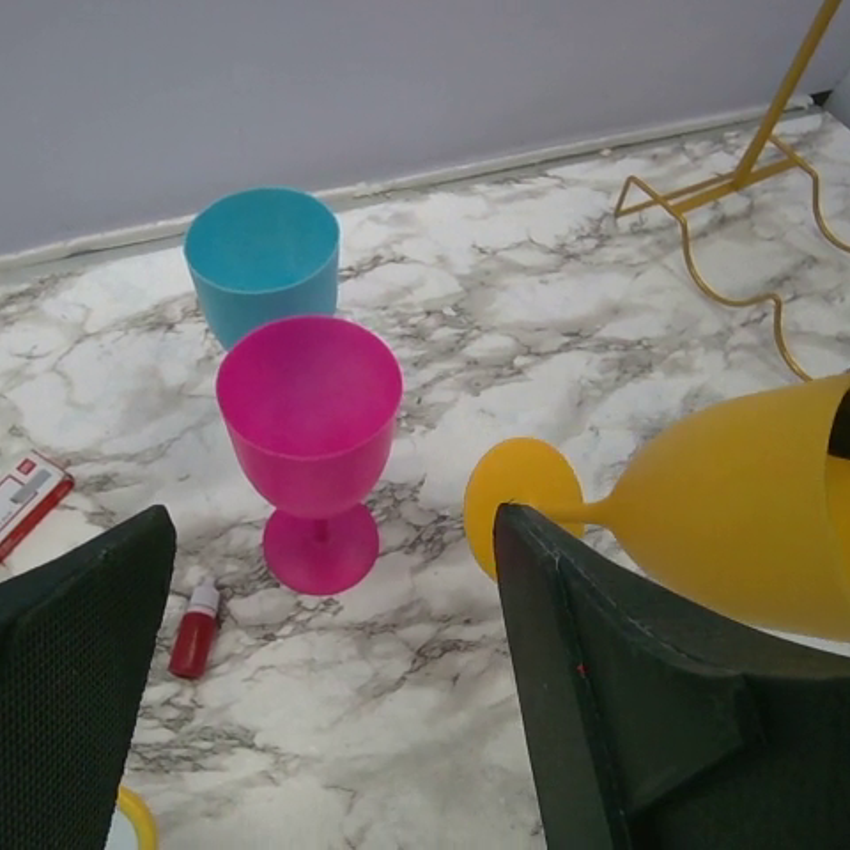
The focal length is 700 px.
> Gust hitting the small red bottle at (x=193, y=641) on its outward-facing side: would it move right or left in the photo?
right
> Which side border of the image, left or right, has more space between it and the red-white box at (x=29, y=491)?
right
